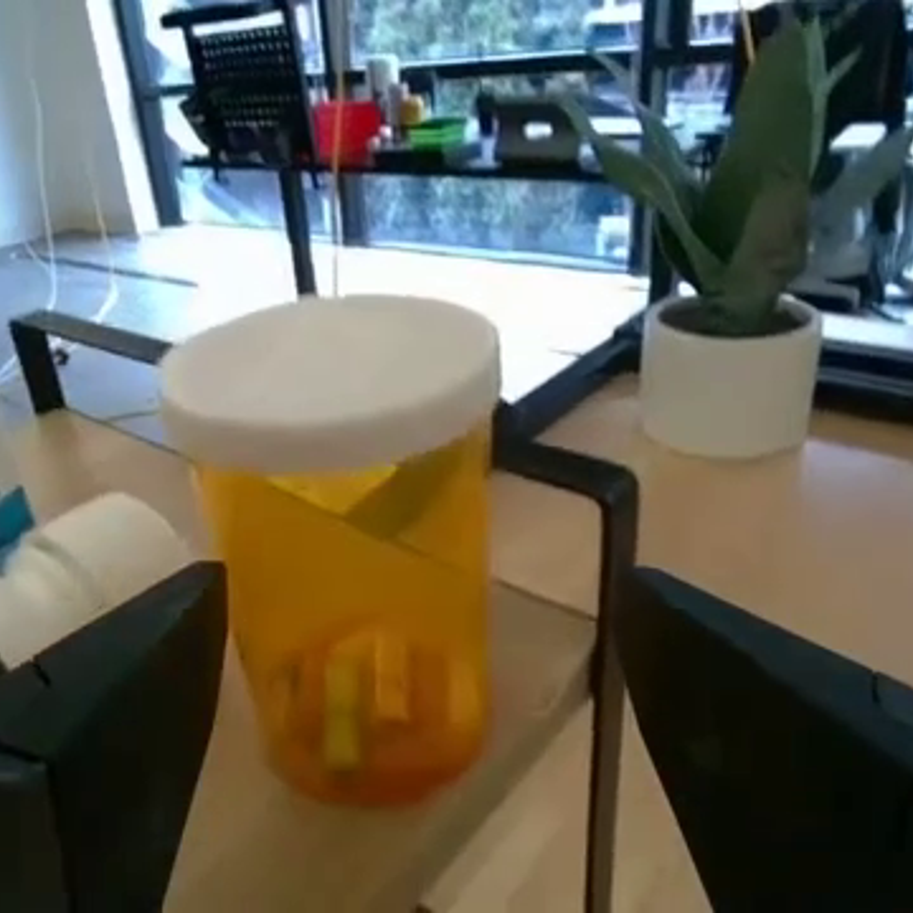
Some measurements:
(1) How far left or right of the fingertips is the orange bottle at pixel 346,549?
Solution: Probably 11 mm to the left.
